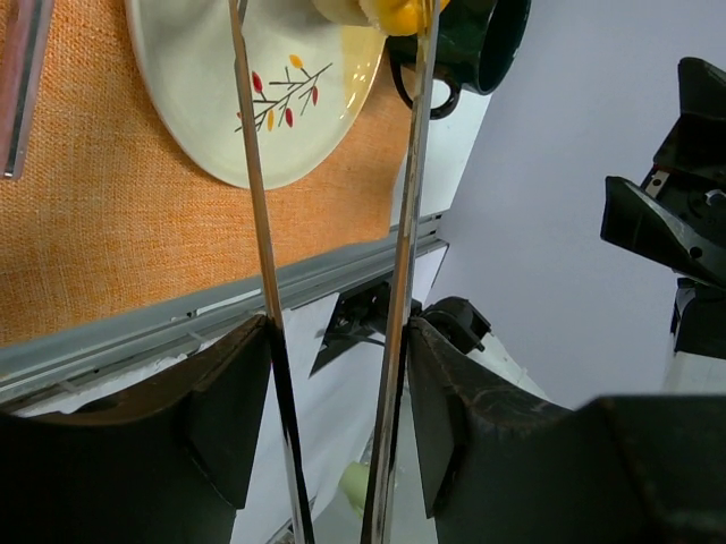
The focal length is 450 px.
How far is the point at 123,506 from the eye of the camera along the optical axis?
60 mm

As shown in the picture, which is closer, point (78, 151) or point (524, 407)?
point (524, 407)

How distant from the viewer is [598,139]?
26.89 inches

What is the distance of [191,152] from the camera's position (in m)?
0.22

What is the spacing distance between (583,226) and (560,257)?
6.2 centimetres

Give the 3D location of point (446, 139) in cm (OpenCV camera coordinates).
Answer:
(12.3, -18.2, 59.3)

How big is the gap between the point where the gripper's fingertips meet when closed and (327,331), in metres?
0.38

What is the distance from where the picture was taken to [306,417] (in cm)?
60.2

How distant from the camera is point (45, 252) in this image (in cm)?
19.1

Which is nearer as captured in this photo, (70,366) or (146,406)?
(146,406)

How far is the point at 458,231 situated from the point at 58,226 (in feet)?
2.31

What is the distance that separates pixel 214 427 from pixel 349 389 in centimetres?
65.0

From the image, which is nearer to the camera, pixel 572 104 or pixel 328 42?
pixel 328 42

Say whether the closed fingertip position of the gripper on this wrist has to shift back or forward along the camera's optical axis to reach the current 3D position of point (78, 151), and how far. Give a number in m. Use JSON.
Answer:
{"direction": "forward", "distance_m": 0.038}

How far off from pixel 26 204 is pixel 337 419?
0.63 m

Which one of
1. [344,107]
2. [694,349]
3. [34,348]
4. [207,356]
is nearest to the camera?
[207,356]

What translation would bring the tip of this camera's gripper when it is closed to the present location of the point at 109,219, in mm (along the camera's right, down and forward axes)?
(-112, -44, 62)

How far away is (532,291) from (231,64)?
2.227ft

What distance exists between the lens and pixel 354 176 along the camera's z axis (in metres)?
0.40

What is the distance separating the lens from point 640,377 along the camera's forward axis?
0.72m

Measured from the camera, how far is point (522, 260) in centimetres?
77.5

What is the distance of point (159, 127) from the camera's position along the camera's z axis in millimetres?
215

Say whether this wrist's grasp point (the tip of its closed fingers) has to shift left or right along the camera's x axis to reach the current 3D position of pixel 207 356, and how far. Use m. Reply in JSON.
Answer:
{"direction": "left", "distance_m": 0.030}

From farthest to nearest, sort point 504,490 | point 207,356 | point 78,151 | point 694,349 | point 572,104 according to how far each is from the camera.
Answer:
point 572,104 → point 694,349 → point 78,151 → point 207,356 → point 504,490

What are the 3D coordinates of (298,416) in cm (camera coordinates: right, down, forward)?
(-7.1, 18.0, 57.1)

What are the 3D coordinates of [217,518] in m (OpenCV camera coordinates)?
(-0.029, 0.051, 0.092)

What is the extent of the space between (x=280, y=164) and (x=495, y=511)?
26.6cm
